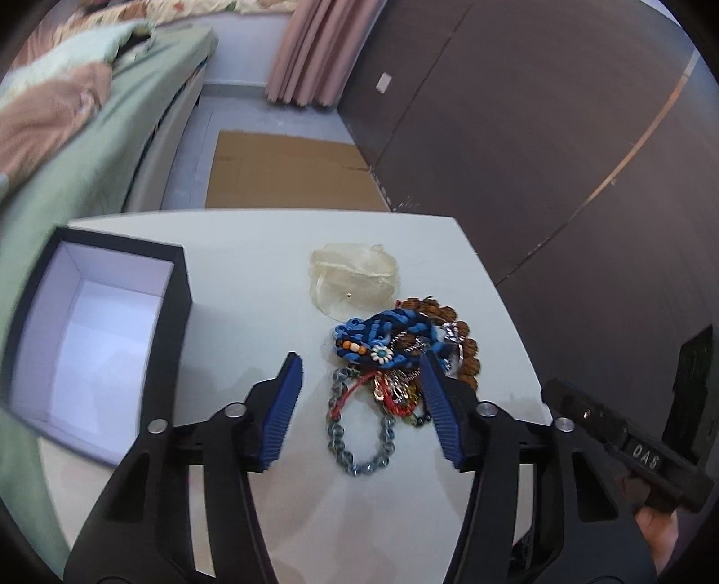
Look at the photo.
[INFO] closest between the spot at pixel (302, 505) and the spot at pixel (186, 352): The spot at pixel (302, 505)
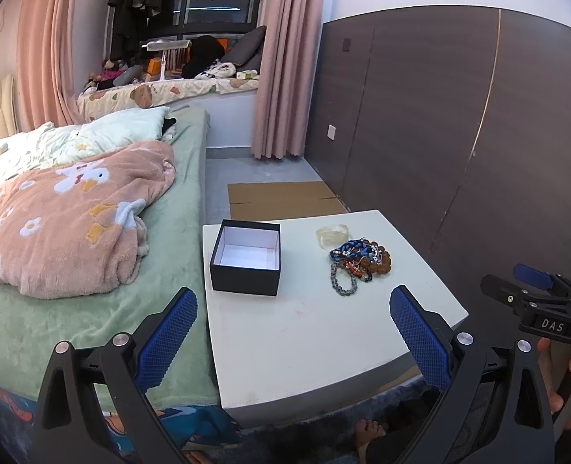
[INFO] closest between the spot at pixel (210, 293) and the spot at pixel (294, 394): The spot at pixel (294, 394)
